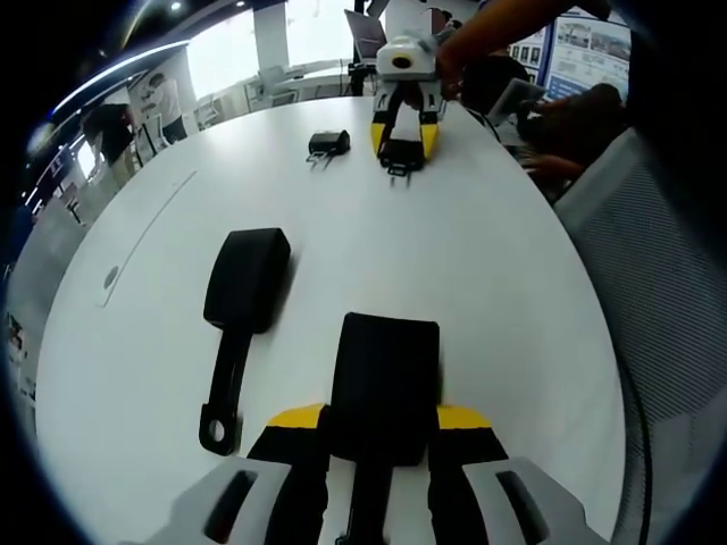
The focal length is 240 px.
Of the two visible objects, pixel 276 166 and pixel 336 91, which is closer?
pixel 276 166

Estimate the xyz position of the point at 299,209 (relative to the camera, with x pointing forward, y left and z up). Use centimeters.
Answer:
(21.6, 7.3, 7.9)

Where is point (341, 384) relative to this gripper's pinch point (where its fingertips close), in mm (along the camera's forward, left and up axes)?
(-15, 18, 17)

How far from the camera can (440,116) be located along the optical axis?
0.249 metres

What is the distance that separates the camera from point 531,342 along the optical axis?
139 mm

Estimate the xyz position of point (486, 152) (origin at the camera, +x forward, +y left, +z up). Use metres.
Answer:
(0.301, -0.175, 0.216)

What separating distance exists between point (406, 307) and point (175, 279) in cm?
21.6

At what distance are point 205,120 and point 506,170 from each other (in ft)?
13.958

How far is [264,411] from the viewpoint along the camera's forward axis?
0.390ft

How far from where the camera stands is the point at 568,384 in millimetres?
119

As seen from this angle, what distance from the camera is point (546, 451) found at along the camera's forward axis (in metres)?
0.097

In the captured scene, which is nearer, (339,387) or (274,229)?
(339,387)

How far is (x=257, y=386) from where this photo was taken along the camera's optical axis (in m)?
0.127

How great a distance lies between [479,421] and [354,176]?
0.835ft

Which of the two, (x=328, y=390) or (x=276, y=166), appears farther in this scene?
(x=276, y=166)

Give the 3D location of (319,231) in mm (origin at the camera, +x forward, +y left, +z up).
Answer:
(198, 47, 51)

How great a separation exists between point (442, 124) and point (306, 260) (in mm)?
400

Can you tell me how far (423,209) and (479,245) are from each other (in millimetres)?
63

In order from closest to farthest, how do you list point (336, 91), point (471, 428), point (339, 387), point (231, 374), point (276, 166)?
point (471, 428)
point (339, 387)
point (231, 374)
point (276, 166)
point (336, 91)

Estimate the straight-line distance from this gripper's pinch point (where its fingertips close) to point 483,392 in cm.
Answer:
6.2

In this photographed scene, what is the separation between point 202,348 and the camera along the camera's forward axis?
139 millimetres

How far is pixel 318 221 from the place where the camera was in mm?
205

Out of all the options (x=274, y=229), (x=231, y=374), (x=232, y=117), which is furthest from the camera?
(x=232, y=117)

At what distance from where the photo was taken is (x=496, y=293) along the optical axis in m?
0.161

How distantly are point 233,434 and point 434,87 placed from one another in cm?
41.3

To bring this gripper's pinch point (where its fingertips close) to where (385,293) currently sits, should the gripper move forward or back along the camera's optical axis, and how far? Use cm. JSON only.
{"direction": "forward", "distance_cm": 4.7}

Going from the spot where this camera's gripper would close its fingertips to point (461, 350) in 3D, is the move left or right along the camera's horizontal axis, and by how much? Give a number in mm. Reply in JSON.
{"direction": "right", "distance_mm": 50}
